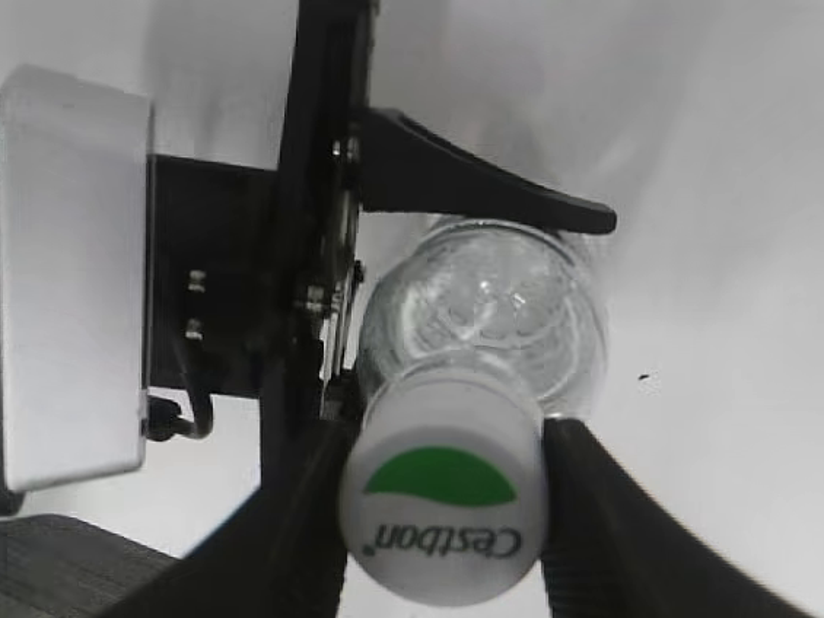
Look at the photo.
how wide the white cap at column 444, row 505 is? Answer in cm.
Answer: 2.9 cm
